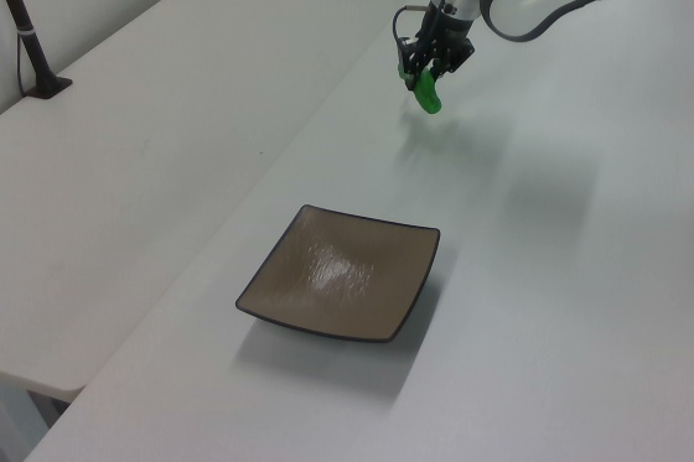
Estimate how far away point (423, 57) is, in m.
1.234
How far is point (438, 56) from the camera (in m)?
1.231
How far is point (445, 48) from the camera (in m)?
1.216
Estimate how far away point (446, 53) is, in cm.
122.0
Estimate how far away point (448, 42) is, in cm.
117.4
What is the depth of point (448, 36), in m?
1.164
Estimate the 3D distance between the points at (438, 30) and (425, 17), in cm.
3.3
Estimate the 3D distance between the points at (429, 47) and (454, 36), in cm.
5.5
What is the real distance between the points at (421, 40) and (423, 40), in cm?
0.2
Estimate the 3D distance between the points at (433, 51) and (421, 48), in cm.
1.8
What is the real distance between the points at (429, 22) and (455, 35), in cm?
4.5
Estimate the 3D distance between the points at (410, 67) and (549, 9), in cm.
30.8
